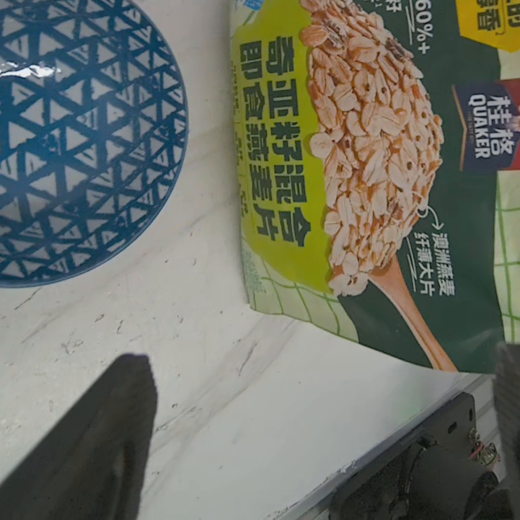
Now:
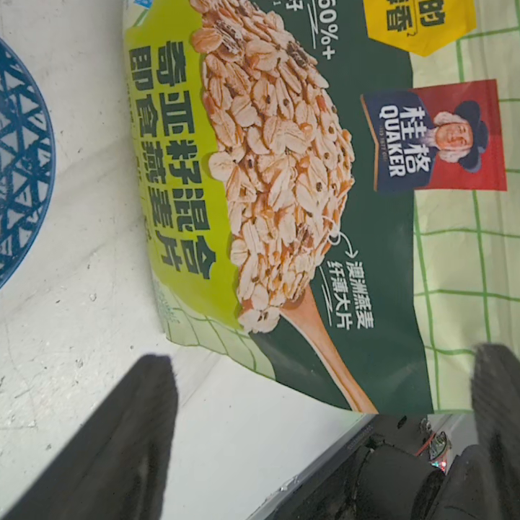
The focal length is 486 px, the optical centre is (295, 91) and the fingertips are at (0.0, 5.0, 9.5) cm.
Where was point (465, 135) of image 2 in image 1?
out of view
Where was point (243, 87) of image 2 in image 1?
[345, 76]
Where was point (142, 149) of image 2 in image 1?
[246, 131]
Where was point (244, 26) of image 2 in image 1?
[348, 24]
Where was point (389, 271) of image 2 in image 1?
[471, 242]
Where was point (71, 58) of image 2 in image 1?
[186, 51]
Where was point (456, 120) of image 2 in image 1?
out of view
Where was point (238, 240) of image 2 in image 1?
[332, 212]
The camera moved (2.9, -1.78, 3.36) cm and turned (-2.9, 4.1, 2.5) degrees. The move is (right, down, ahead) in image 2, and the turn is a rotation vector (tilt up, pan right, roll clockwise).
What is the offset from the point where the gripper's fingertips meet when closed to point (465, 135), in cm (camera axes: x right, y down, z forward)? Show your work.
Match in image 1: out of view, so can't triangulate
Depth: about 17.7 cm
Right of the camera = (x - centre x) * depth / focal length = (465 - 295) * 17.7 / 486 = 6.2 cm
Down from the camera = (y - centre y) * depth / focal length = (135 - 91) * 17.7 / 486 = 1.6 cm
From the fingertips = (right, down, depth) - fingertips = (6.2, 1.6, 17.7) - (0.0, 5.0, 9.5) = (6.2, -3.4, 8.2) cm
Between the fingers? no
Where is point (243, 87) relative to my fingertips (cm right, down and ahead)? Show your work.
Match in image 1: (345, 76)
Lens distortion: small
Corrected for the turn = (345, 76) rotated by (2.9, -4.1, -2.5) degrees = (309, 50)
Shift in x = 309 - 243 = 66 px
Pixels from centre = 309 - 295 = 14 px
Depth = (focal length * move right - pixels from centre * move ahead) / shift = (486 * 2.9 - 14 * 3.36) / 66 = (1409.4 - 47.04) / 66 = 1362.36 / 66 = 20.6 cm
Right of the camera = (x - centre x) * depth / focal length = (243 - 295) * 20.6 / 486 = -2.2 cm
Down from the camera = (y - centre y) * depth / focal length = (87 - 91) * 20.6 / 486 = -0.2 cm
From the fingertips = (right, down, depth) - fingertips = (-2.2, -0.2, 20.6) - (0.0, 5.0, 9.5) = (-2.2, -5.2, 11.1) cm
Between the fingers? no
